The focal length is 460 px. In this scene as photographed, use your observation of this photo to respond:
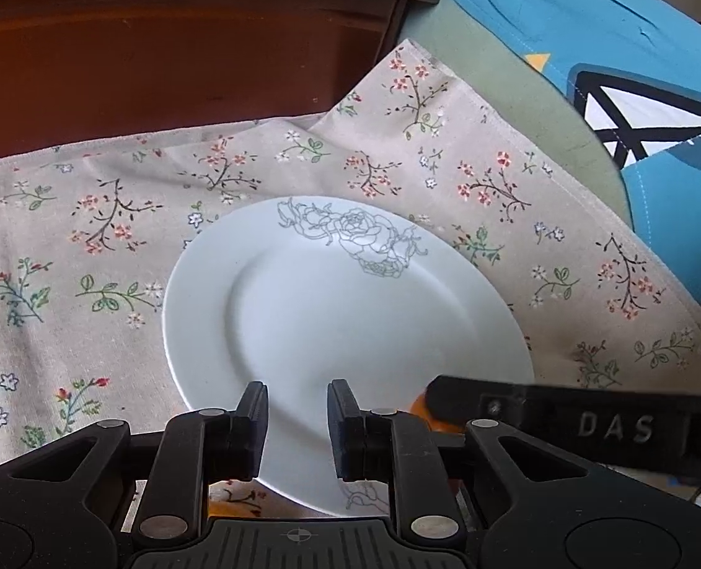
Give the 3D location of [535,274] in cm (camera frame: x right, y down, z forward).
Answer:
(13.3, -0.7, 31.3)

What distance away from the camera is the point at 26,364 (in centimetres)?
16.9

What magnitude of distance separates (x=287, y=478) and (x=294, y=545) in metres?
0.12

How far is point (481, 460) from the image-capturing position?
85 millimetres

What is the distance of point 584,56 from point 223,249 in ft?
0.85

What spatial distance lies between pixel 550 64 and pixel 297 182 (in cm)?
19.9

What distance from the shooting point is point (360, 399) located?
0.22 m

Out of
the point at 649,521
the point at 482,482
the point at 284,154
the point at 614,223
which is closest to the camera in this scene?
the point at 649,521

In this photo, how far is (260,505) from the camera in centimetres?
16.8

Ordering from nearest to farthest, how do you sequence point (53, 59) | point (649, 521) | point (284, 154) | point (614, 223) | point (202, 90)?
point (649, 521) → point (53, 59) → point (614, 223) → point (202, 90) → point (284, 154)

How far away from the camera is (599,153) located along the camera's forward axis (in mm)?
260

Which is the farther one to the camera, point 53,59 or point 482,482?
point 53,59

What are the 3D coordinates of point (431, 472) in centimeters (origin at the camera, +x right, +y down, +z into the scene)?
(1.5, 3.4, 7.9)

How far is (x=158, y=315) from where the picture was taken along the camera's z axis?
21.2 cm

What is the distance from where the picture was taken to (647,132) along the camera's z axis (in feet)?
0.76

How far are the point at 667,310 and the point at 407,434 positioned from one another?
0.24m

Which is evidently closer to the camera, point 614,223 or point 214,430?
point 214,430

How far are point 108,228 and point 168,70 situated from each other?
0.381ft

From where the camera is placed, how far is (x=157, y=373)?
192 mm

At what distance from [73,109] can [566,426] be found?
1.011 ft

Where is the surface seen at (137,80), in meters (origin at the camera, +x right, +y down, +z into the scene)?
(-0.136, -0.134, 0.257)

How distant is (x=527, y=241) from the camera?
314 millimetres

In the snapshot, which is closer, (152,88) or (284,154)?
(152,88)
